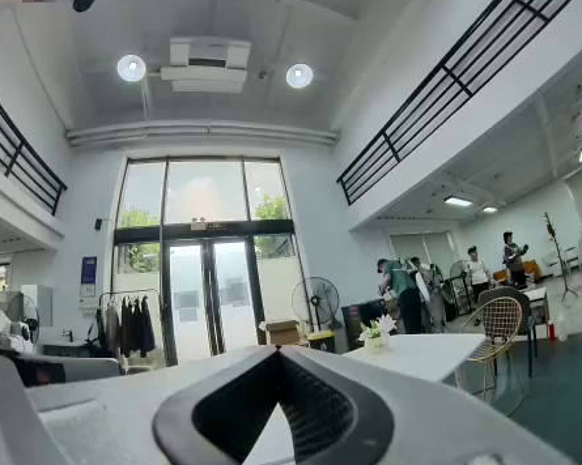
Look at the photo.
Question: Estimate the distance from the camera to the surface at (330, 221).
(1) 7.40 m
(2) 24.85 m
(3) 4.04 m
(4) 13.56 m
Answer: (3) 4.04 m

Question: Estimate the distance from the camera to the surface at (427, 105).
(1) 3.76 m
(2) 2.40 m
(3) 1.53 m
Answer: (2) 2.40 m

Question: Estimate the distance from the camera to the surface at (255, 94).
(1) 3.99 m
(2) 2.13 m
(3) 1.14 m
(4) 0.61 m
Answer: (1) 3.99 m

Question: Estimate the distance from the camera to the surface at (338, 329).
(1) 14.51 m
(2) 6.66 m
(3) 31.61 m
(4) 3.05 m
Answer: (4) 3.05 m

Question: Estimate the distance from the camera to the surface at (296, 299).
(1) 10.80 m
(2) 6.08 m
(3) 3.42 m
(4) 1.93 m
Answer: (3) 3.42 m

Question: Estimate the distance from the camera to the surface at (168, 84).
(1) 12.27 m
(2) 3.17 m
(3) 6.24 m
Answer: (2) 3.17 m

Question: Please report the distance between the lens and the surface at (124, 264).
(1) 1.48 m
(2) 2.75 m
Answer: (2) 2.75 m

Question: How much is the distance from the surface at (427, 105) to the surface at (338, 329)?
(1) 3.81 m
(2) 7.78 m
(3) 1.86 m
(4) 0.91 m
Answer: (1) 3.81 m

